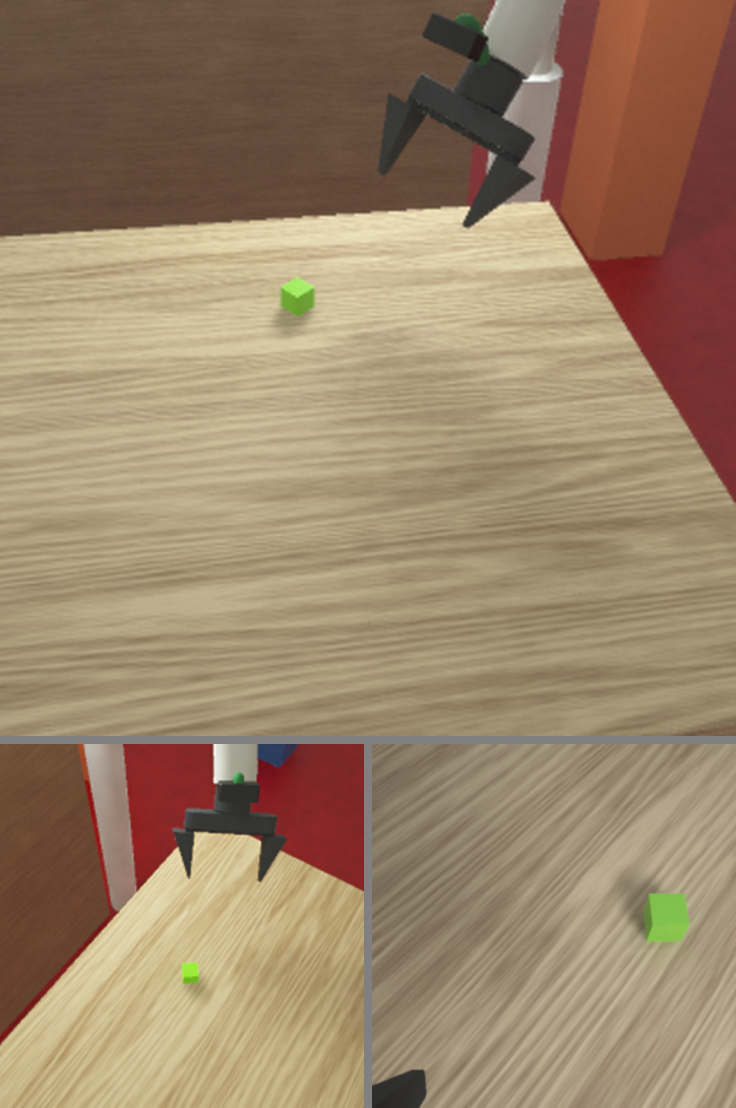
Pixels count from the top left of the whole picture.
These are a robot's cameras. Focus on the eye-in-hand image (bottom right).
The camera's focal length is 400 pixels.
**Should the jaws be shifted right to match up with the block?**
yes

**would 2.9 inches of forward travel leave the gripper short of the block**
yes

**In the wrist cam view, is the block up or down from where the gripper points, and by how much, in inches?**
up by 1.6 inches

